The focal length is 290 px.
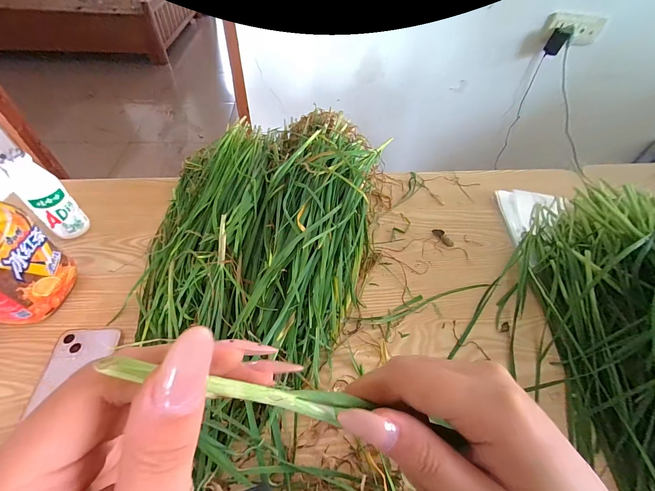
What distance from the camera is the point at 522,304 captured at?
441 millimetres

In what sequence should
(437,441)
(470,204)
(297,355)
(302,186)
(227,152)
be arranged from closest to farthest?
1. (437,441)
2. (297,355)
3. (302,186)
4. (227,152)
5. (470,204)

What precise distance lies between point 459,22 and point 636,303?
2.932ft

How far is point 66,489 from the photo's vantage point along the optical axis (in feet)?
0.26

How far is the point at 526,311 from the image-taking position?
0.44 meters

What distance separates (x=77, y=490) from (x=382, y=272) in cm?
42.4

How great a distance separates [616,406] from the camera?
1.112ft

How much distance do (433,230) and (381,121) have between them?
67.1 centimetres

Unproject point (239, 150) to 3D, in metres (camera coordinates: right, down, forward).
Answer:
(-0.157, -0.171, 0.528)

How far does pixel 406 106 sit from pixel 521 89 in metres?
0.40

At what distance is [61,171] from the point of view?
4.390 ft

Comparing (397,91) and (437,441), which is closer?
(437,441)

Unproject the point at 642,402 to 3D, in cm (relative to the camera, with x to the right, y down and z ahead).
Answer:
(34.9, 17.4, 32.6)

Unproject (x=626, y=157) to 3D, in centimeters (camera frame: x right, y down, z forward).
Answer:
(144.1, -42.2, 141.7)

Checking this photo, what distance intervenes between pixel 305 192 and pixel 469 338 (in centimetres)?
31.6

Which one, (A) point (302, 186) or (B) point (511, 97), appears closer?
(A) point (302, 186)

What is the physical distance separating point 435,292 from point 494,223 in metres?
0.22

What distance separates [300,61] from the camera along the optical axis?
953mm

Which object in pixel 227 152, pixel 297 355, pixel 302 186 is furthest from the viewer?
pixel 227 152

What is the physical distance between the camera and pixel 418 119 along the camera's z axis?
1.08 metres

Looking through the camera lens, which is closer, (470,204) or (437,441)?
(437,441)

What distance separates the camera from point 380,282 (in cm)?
46.5

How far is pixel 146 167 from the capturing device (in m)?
1.79
